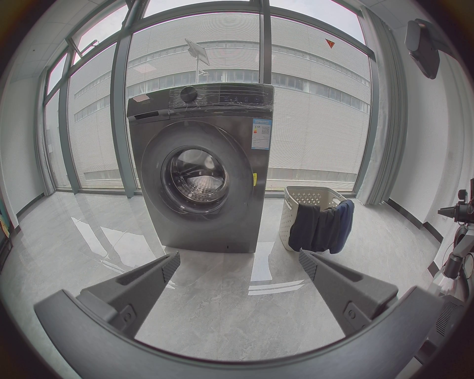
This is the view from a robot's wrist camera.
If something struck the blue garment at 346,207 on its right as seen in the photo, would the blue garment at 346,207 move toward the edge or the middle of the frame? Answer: The middle.
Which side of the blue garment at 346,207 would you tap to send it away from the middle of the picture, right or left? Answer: Left.
